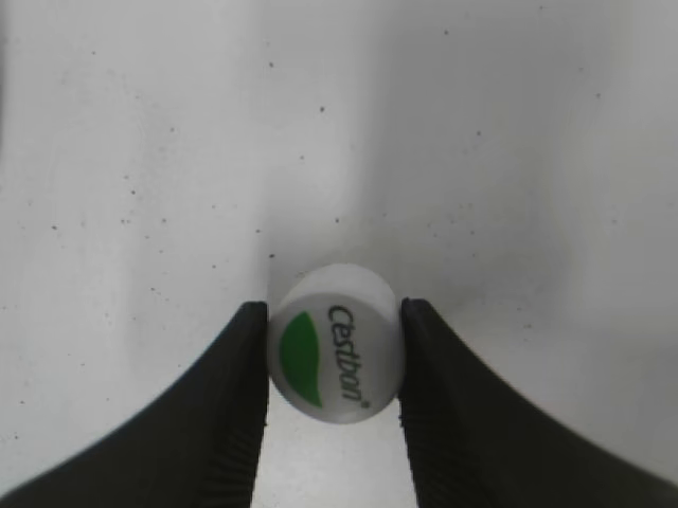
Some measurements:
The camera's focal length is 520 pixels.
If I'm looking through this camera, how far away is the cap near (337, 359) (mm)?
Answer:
108 millimetres
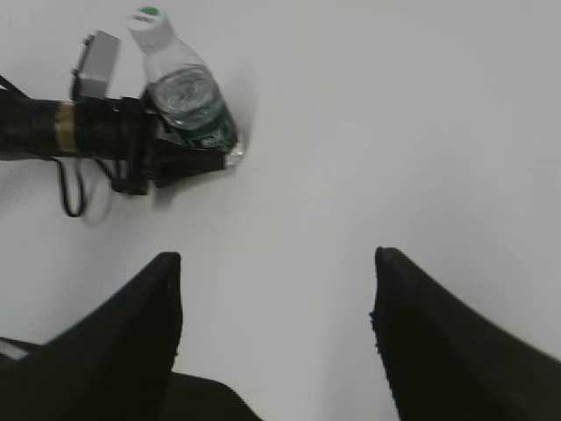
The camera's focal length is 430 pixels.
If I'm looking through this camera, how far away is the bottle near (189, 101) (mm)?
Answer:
377 millimetres
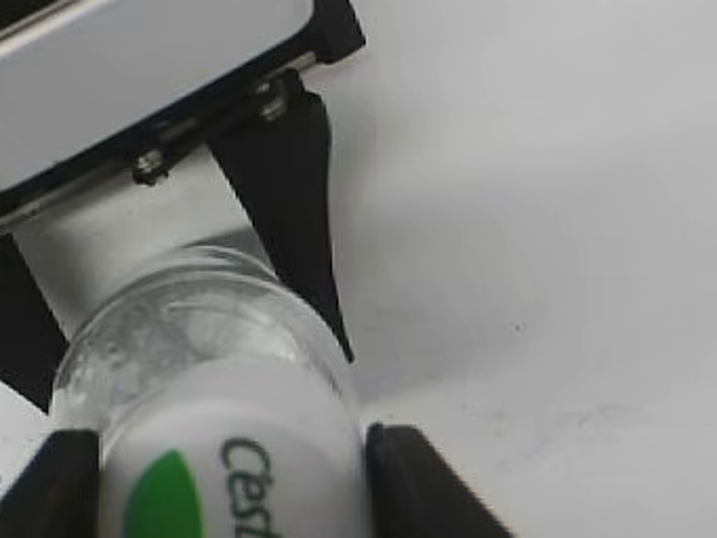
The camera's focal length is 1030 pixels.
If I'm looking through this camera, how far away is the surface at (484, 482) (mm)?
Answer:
309 millimetres
